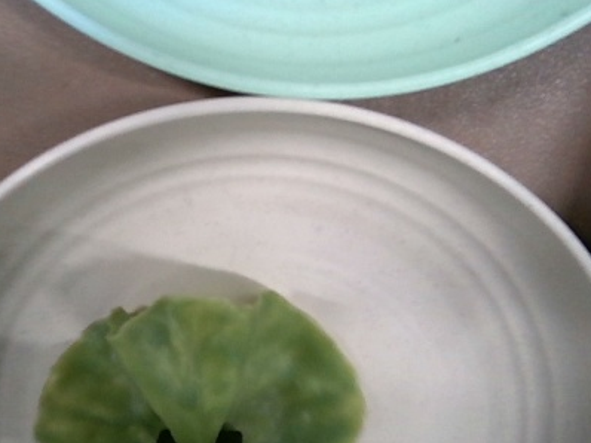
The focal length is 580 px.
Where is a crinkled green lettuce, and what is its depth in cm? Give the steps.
Position in the image: (186, 366)
Edge pixels: (52, 372), (363, 414)
Size in the image = sqrt((363 - 52)^2 + (414 - 372)^2) = 314 px
True size: about 8.5 cm
Distance = focal length * true size / size in the image = 580 * 8.5 / 314 = 15.7 cm
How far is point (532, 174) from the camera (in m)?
0.149
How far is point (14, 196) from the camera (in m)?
0.128
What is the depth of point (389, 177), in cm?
13.9
